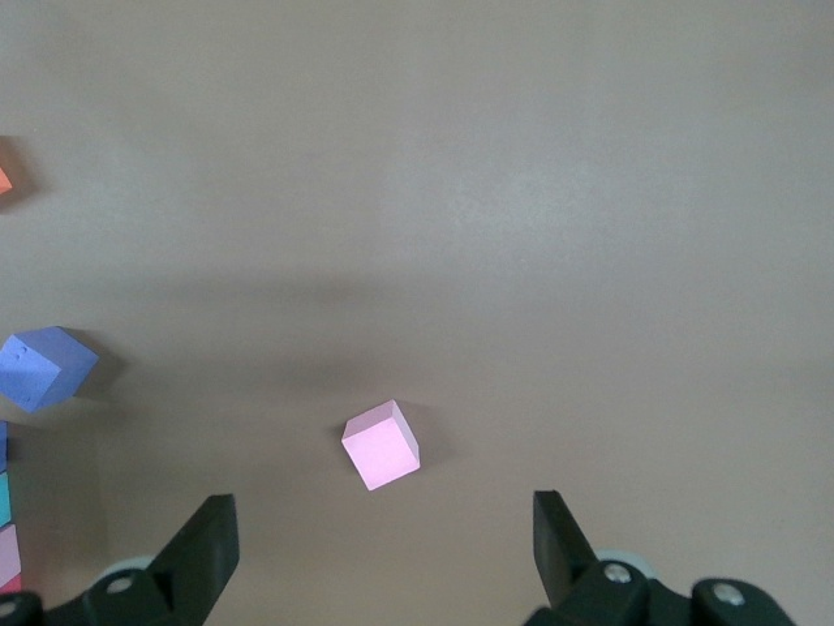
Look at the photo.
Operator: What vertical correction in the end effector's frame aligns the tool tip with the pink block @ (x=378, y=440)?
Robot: down: 0.108 metres
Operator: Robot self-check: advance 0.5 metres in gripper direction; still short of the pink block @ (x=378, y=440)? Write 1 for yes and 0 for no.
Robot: 0
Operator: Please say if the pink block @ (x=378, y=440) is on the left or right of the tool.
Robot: left
